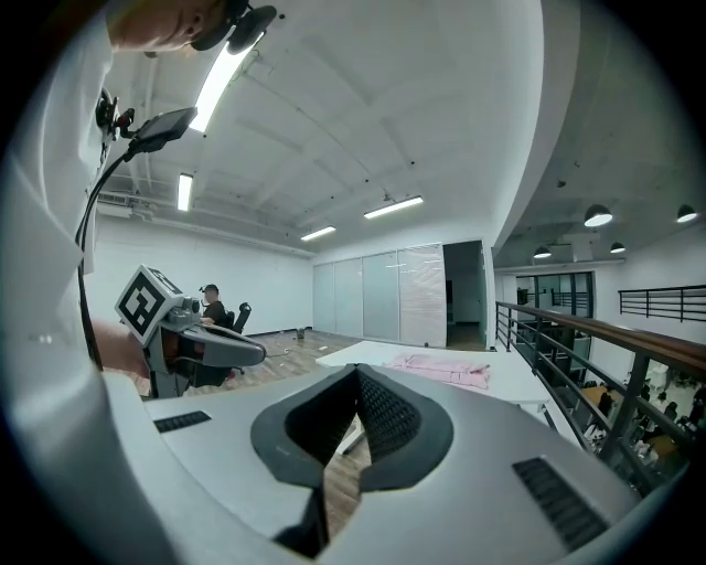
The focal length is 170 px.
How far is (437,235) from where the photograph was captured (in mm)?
2839

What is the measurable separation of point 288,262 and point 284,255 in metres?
0.221

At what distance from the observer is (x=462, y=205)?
246.1 cm

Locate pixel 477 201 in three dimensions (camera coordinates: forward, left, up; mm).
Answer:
(2303, -2006, 1389)

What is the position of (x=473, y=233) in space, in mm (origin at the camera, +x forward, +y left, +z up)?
(2452, -1966, 851)

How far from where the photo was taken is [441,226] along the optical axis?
2.767 meters

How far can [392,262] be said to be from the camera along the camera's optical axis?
10.806ft

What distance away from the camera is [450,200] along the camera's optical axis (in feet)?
8.395

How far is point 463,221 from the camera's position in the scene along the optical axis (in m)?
2.517

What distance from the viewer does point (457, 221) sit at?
258.3 cm

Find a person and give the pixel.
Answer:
[209,298]

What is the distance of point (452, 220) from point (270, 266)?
4279 mm

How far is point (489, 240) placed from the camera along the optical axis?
2303 mm

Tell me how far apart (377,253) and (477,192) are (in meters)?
2.199
